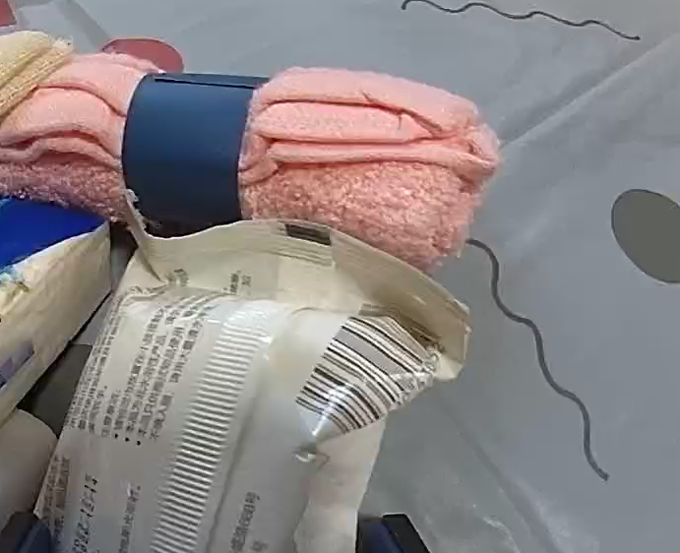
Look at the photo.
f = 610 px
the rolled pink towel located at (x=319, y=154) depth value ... 12.2cm
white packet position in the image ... (x=221, y=509)
